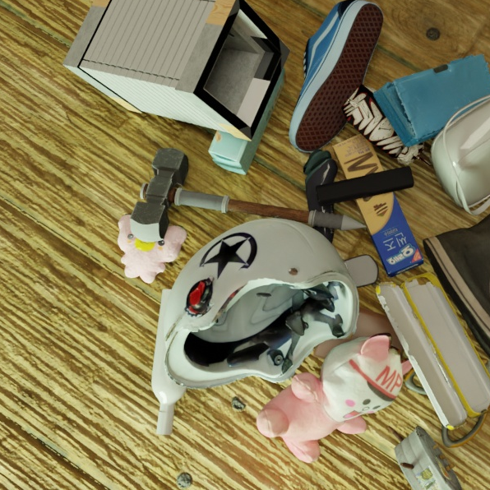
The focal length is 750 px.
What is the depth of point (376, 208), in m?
1.058
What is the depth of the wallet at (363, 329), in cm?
106.7
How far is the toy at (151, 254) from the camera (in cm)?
108.7
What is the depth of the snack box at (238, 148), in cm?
111.3
